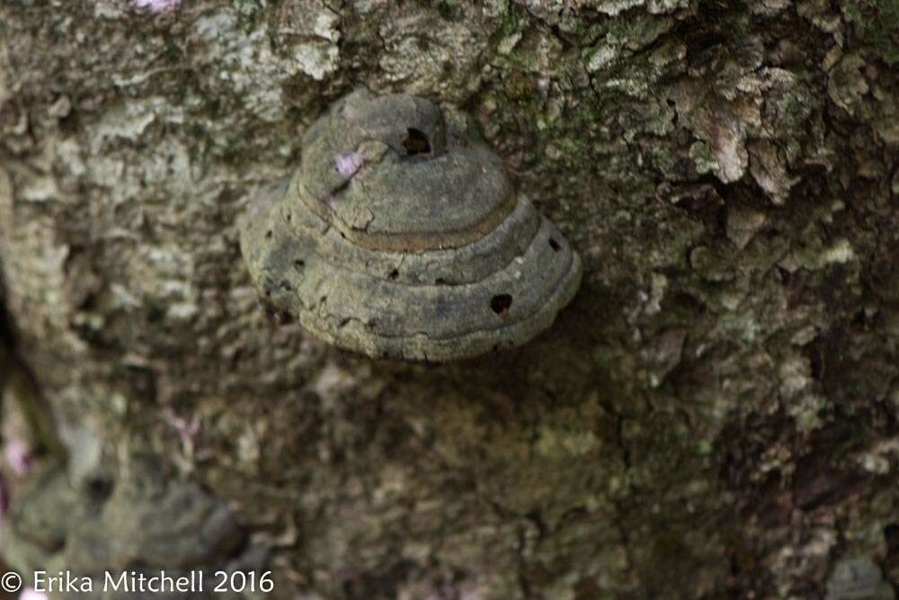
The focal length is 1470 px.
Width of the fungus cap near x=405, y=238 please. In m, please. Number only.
0.113

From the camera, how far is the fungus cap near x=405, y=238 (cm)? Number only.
49.9

